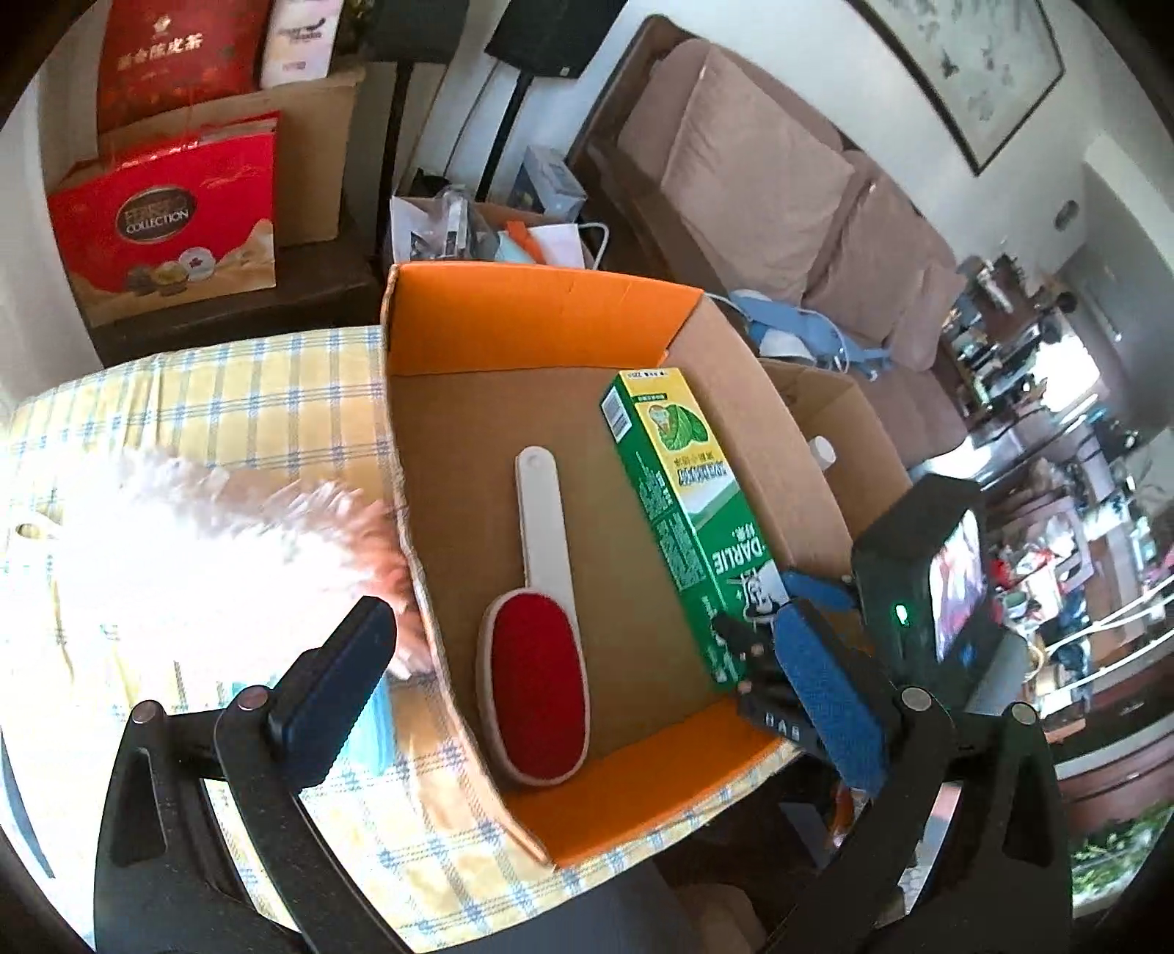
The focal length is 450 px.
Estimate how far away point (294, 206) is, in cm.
45.1
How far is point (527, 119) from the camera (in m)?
0.735
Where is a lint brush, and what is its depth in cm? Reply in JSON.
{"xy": [539, 646], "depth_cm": 22.4}
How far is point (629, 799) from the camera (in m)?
0.168
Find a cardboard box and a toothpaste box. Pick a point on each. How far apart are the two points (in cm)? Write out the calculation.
Cardboard box: at (528, 316), depth ≈ 29.5 cm
Toothpaste box: at (682, 514), depth ≈ 28.0 cm
Offset across the image ≈ 16.8 cm
Depth offset = 29.5 − 28.0 = 1.5 cm
Total distance = √(offset across the image² + depth offset²) = √(16.8² + 1.5²) = 16.9 cm
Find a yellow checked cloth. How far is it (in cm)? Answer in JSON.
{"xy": [220, 390], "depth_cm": 22.7}
